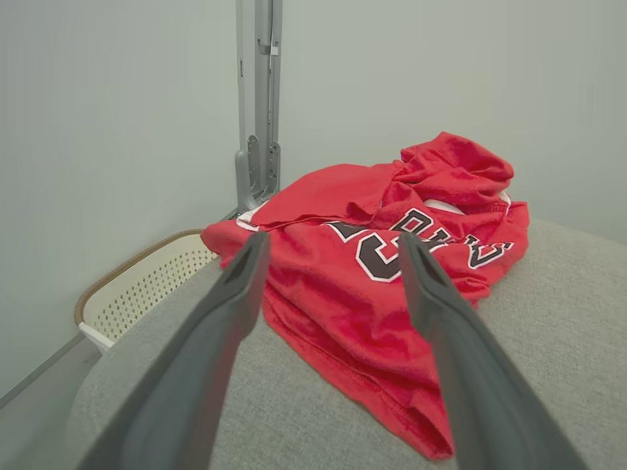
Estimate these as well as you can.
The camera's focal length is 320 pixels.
How far is the spot at pixel 167,229 from me, looking through this camera? A rough figure will do.

699 millimetres

How far is the spot at pixel 604,343 from me, looking through this camera? A rough figure will do.

255 millimetres

How far is the spot at pixel 172,57 from me, looking through this camera? A rough figure will do.

570 millimetres

